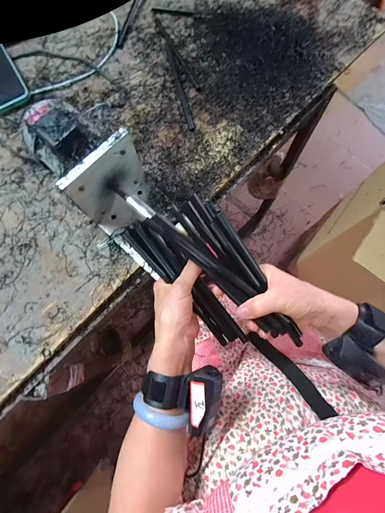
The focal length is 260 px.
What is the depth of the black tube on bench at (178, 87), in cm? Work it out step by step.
Edge pixels: (167, 43), (193, 131)
Real size ≈ 17.9 cm
Size in the image = √((193 − 167)² + (131 − 43)²) = 92 px
Depth = focal length × real size / size in the image = 260 × 17.9 / 92 = 50.6 cm
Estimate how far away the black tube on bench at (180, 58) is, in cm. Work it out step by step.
Edge pixels: (155, 18), (200, 90)
Real size ≈ 17.3 cm
Size in the image = √((200 − 155)² + (90 − 18)²) = 85 px
Depth = focal length × real size / size in the image = 260 × 17.3 / 85 = 52.9 cm
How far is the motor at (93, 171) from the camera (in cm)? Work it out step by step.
Edge pixels: (24, 114), (136, 218)
Real size ≈ 22.9 cm
Size in the image = √((136 − 24)² + (218 − 114)²) = 153 px
Depth = focal length × real size / size in the image = 260 × 22.9 / 153 = 38.9 cm
